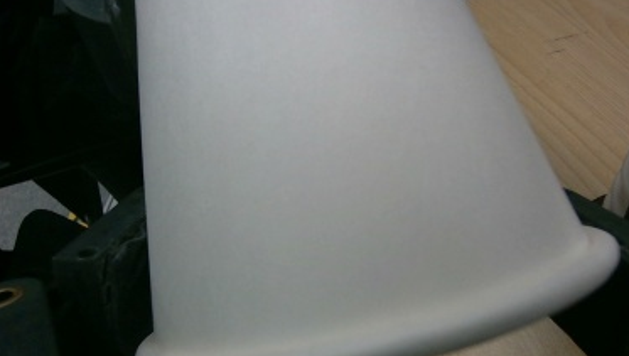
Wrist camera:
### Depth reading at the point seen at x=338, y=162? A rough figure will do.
52 millimetres

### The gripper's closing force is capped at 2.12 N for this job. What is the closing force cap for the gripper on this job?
The closing force is capped at 2.12 N.

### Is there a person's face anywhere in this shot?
No, none is visible.

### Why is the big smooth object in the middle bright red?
It isn't red; the big smooth object is white or pale grey.

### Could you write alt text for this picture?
A close-up of a smooth, pale, tapering object with a rounded rim, with a light wood-look surface and dark items behind it.

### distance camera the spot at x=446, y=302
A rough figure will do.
49 millimetres

